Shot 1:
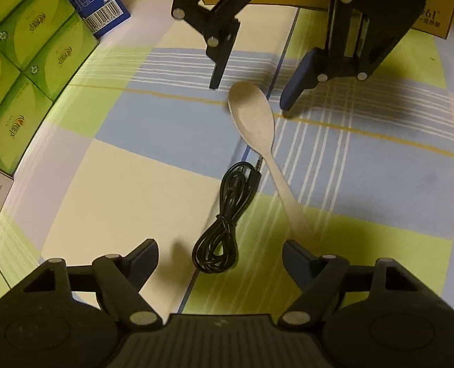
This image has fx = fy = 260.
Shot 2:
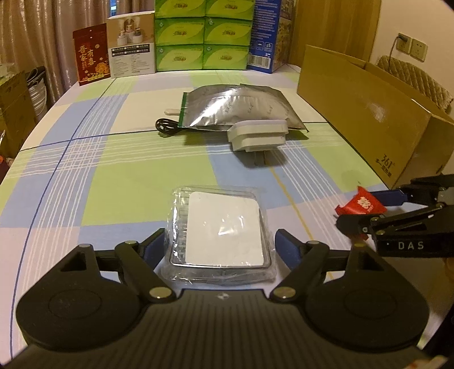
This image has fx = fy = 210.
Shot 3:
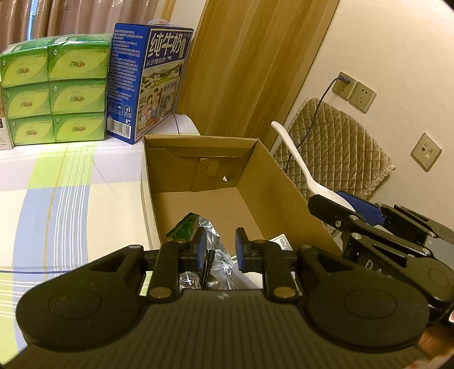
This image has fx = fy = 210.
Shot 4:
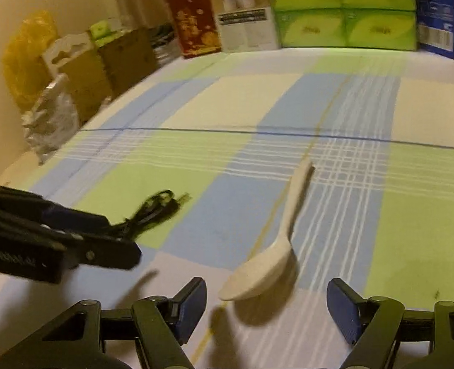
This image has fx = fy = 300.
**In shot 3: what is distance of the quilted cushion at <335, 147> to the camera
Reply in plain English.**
About 0.624 m.

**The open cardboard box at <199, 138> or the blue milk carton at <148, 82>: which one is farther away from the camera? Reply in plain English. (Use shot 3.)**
My answer is the blue milk carton.

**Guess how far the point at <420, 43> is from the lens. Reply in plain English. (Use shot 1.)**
Approximately 0.176 m.

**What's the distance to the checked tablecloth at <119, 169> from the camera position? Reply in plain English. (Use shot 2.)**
I'd estimate 0.225 m.

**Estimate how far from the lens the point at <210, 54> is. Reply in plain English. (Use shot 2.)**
Roughly 0.495 m from the viewpoint.

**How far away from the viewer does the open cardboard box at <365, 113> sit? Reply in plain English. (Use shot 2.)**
About 0.254 m from the camera.

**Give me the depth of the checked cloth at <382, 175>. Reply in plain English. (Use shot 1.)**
0.149 m.

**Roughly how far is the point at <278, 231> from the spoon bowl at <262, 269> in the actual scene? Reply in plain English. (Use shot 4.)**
Approximately 0.047 m.

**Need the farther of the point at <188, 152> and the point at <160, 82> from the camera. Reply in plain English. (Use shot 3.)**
The point at <160, 82> is more distant.

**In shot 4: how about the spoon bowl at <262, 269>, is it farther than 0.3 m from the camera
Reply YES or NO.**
NO

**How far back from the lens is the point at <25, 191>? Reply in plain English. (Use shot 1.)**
The depth is 0.255 m.

